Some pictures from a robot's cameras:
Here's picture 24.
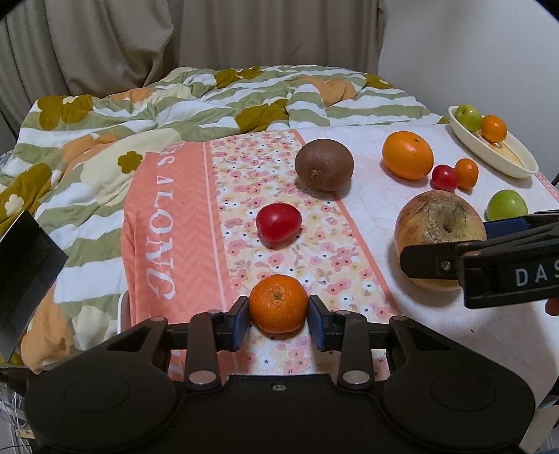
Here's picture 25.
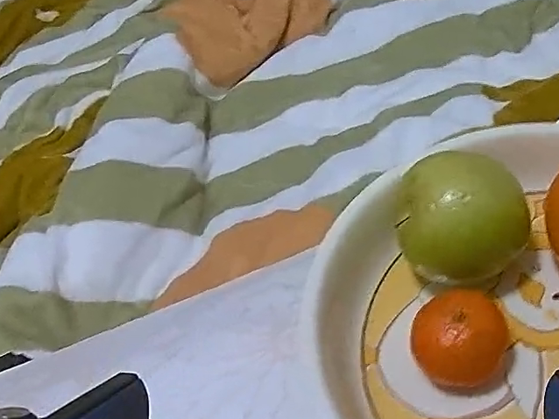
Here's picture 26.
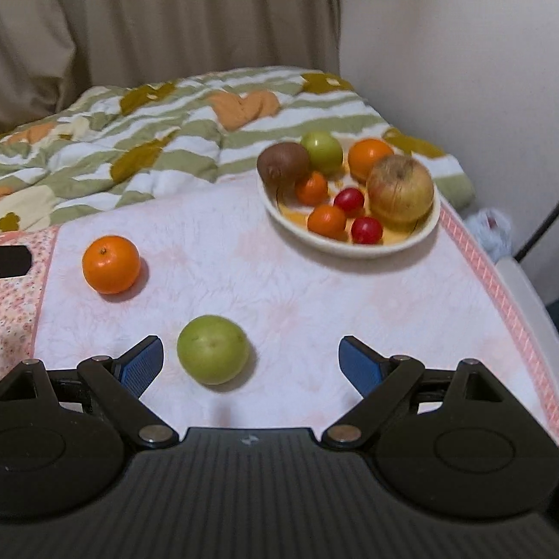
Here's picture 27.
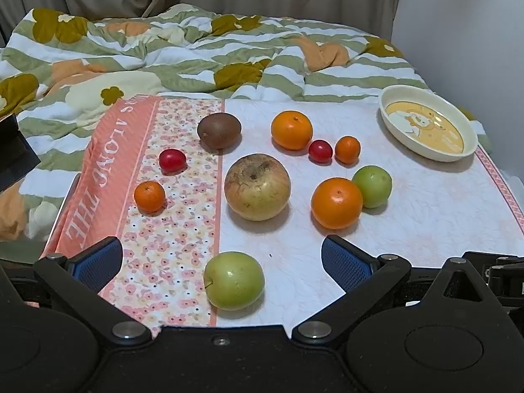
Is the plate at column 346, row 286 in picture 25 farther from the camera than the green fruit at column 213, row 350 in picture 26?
Yes
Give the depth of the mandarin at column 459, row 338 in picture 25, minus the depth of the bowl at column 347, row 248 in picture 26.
-3.9 cm
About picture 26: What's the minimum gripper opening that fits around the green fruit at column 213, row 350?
5.0 cm
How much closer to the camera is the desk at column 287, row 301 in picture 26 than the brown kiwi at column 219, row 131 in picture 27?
14.1 cm
